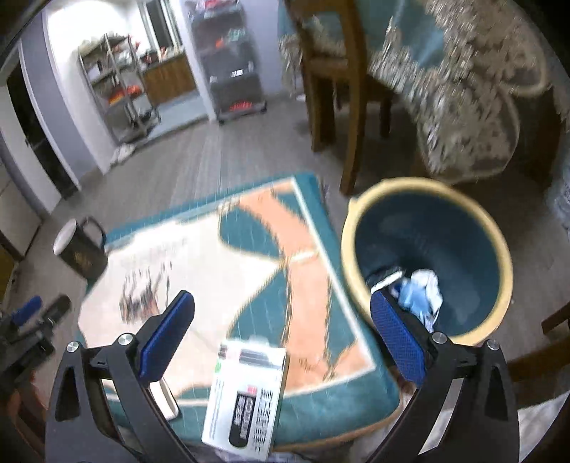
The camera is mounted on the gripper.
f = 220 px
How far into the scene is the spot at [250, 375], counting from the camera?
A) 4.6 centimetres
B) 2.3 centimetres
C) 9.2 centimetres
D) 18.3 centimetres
D)
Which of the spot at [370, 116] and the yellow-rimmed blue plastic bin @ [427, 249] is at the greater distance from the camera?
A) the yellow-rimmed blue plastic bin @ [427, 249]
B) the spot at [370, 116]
B)
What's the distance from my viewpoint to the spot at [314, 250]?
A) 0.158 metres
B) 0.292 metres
B)
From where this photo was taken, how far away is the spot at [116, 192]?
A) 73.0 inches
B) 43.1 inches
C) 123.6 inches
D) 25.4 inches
B)
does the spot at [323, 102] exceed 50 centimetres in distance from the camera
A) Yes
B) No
A)
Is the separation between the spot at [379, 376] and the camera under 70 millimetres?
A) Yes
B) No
B)
